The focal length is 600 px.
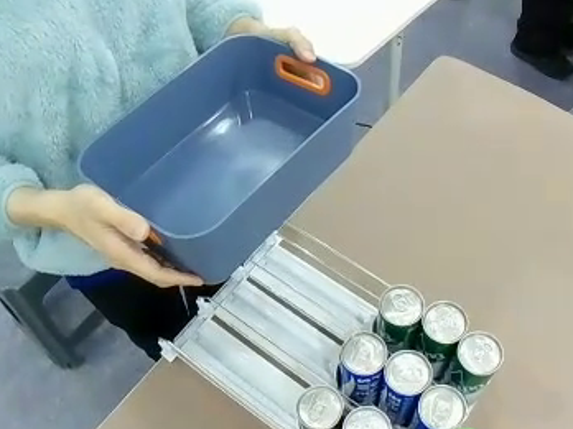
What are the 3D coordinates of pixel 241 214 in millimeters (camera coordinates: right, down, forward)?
(-43, 0, 561)

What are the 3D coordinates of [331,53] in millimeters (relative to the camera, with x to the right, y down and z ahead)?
(88, -314, 1125)

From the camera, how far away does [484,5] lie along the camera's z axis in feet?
8.616

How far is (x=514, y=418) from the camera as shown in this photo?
70.2cm

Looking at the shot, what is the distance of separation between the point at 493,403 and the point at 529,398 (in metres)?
0.052

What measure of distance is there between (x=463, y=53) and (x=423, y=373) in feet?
6.970

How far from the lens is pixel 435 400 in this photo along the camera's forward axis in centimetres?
58.7

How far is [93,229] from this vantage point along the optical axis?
21.88 inches

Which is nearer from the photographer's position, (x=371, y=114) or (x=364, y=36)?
(x=364, y=36)

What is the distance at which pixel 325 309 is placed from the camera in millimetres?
807

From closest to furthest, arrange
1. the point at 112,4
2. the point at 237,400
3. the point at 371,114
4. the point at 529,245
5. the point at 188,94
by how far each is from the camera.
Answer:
the point at 112,4 < the point at 188,94 < the point at 237,400 < the point at 529,245 < the point at 371,114

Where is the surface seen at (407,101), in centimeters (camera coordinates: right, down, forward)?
(21.4, -20.3, 102.8)

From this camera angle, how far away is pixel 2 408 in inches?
65.51

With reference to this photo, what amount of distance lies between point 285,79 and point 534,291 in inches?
18.08

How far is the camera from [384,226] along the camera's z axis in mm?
884

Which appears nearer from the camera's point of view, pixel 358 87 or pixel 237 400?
pixel 358 87

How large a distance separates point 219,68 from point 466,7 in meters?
2.272

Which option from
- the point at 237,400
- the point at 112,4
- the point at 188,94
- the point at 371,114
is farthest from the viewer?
the point at 371,114

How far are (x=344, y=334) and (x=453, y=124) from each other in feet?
1.423

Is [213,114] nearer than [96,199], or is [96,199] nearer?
[96,199]

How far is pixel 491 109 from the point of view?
100.9 centimetres

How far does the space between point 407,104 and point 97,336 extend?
1261 mm

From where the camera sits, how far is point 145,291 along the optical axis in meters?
0.940
